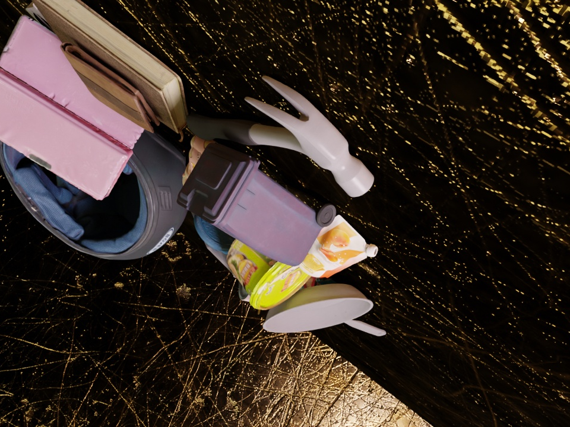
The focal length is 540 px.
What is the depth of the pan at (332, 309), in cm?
104.4
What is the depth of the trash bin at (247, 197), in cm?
62.6
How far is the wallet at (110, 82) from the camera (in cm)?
67.9
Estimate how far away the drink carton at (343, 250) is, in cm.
71.0
